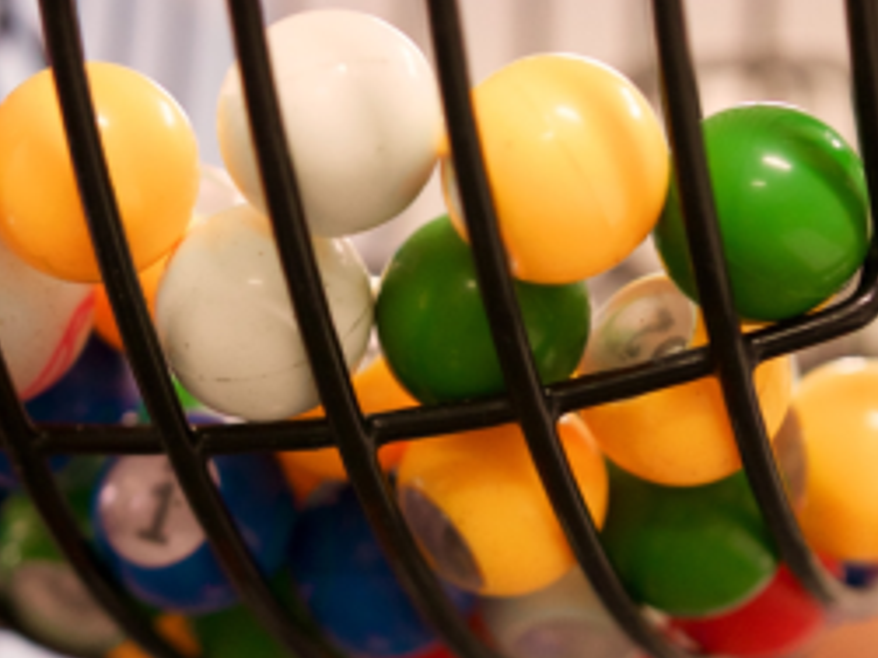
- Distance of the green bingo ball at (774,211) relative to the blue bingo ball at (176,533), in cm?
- 7.2 cm.
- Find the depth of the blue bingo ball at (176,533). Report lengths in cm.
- 23.2 cm.
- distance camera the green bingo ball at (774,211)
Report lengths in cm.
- 21.2 cm.
